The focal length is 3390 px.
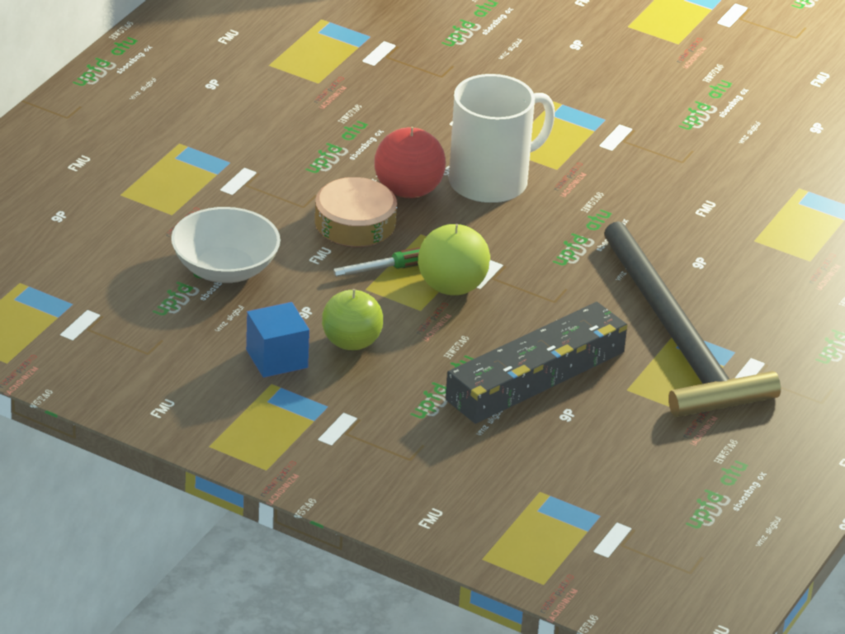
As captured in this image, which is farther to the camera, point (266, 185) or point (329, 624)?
point (329, 624)

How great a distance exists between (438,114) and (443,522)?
686mm

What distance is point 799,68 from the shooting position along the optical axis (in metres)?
3.852

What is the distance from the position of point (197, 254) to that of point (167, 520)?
99.8cm

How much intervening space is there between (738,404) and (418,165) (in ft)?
1.490

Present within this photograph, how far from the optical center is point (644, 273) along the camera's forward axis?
11.436ft

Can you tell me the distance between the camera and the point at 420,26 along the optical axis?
3.881 meters

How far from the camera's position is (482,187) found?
11.817 feet

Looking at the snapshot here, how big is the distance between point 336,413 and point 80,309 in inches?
11.88

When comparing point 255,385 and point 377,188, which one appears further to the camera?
point 377,188

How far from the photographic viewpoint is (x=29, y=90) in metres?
3.726

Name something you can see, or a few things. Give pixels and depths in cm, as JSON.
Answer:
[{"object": "box", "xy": [535, 361], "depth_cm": 333.8}, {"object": "bowl", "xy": [225, 243], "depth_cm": 351.8}]

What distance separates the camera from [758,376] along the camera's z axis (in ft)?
11.008

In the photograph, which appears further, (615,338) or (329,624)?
(329,624)

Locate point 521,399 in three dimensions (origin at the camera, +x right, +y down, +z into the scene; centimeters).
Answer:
(9.7, 8.2, 334.3)

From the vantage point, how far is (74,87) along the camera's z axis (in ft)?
12.281

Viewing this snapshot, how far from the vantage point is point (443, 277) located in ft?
11.289

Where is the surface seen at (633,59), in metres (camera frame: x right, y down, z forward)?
(0.239, -0.292, 3.850)
